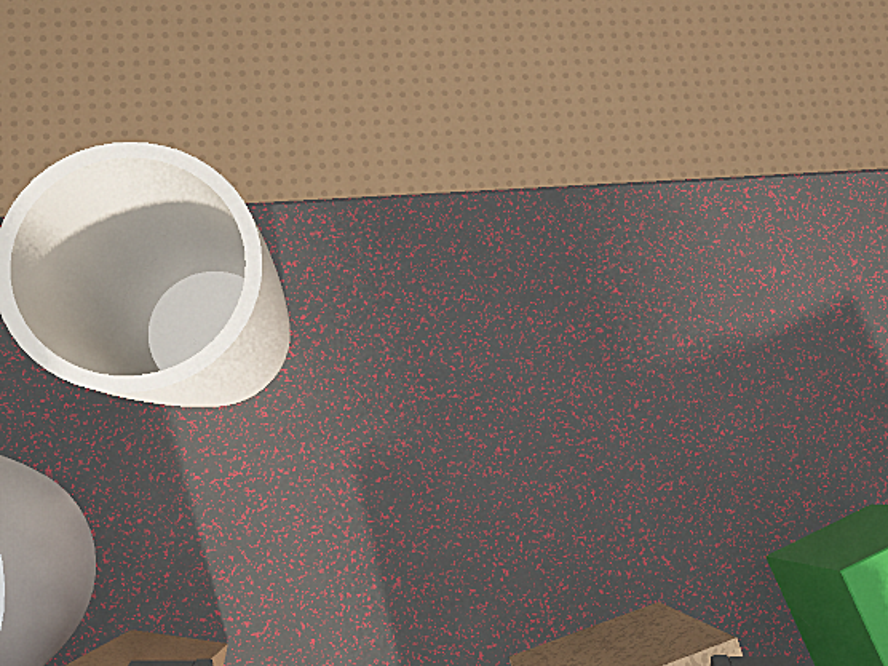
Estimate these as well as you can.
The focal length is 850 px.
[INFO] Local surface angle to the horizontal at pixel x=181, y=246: 86 deg
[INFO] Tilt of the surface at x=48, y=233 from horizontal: 89 deg
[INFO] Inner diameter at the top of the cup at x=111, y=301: 55 mm
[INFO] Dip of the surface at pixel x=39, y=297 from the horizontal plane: 89 deg
